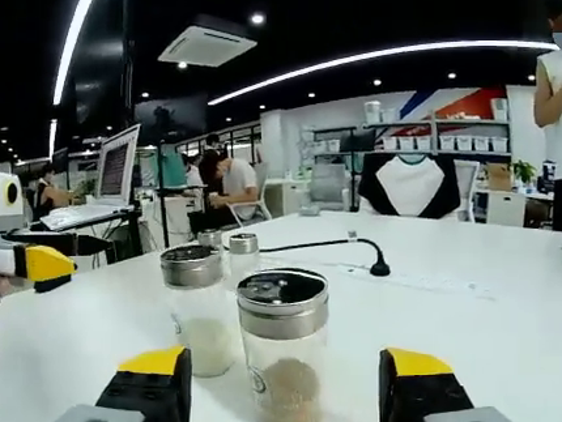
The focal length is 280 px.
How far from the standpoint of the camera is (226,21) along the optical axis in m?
2.444

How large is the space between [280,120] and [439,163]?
200.24 inches

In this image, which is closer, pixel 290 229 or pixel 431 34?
pixel 290 229

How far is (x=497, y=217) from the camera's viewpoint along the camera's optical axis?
6.426 ft

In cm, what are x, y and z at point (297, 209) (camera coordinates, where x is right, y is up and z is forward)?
(20.8, 1.7, 352.2)

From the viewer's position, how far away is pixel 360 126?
5183 mm

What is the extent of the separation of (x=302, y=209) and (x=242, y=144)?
5.262m

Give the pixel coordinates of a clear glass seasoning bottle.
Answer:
[284,352]

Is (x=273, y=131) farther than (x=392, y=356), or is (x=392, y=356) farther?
(x=273, y=131)

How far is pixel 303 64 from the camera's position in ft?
13.292

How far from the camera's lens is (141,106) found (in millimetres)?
1790

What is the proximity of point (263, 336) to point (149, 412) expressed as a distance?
95 mm

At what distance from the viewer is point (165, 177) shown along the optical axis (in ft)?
6.038

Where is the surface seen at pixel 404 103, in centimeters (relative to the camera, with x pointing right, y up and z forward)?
(239.1, 213.1, 473.4)

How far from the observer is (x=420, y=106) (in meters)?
4.521

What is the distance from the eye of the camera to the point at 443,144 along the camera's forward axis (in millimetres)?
4053

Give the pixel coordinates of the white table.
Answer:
[549,346]

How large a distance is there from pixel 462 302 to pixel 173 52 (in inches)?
136.91

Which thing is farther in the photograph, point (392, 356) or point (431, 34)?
point (431, 34)
